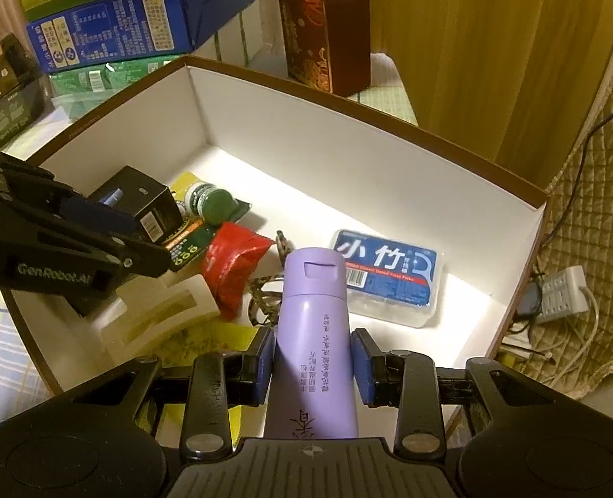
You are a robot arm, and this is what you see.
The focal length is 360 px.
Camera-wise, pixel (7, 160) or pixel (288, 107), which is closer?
pixel (7, 160)
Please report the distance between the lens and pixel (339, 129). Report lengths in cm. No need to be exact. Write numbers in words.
twenty-six centimetres
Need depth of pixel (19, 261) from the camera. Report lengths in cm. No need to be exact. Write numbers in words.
ten centimetres
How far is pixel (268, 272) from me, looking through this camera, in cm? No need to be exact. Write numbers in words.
twenty-eight centimetres
